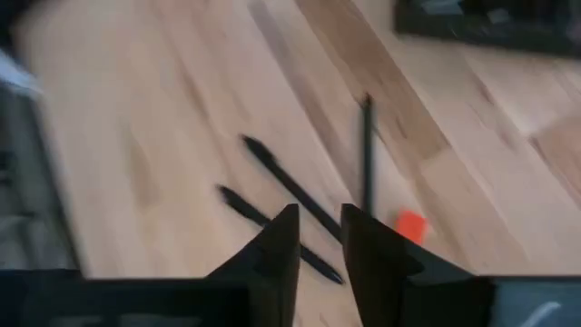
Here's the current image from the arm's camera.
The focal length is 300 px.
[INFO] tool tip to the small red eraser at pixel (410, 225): 14.3 cm
